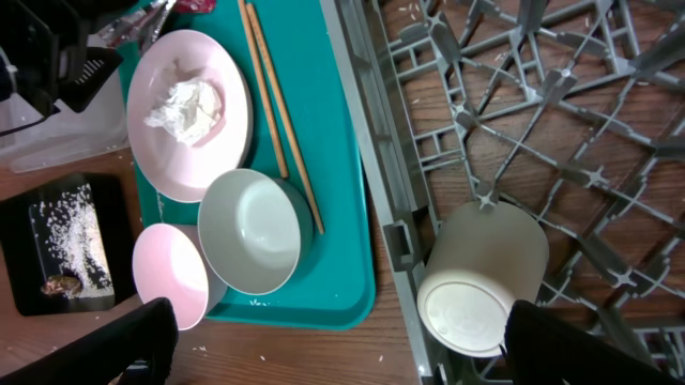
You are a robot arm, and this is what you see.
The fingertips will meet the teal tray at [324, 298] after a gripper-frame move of 16 millimeters to the left, 174 millimeters down and 202 millimeters forward.
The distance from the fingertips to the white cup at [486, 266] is 117 millimeters.
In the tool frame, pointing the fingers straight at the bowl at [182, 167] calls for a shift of 187 millimeters to the left and 73 millimeters down.
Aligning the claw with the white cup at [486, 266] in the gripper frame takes 77 millimeters to the right and 41 millimeters down.
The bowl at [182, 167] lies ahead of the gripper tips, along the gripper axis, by 310 millimeters.
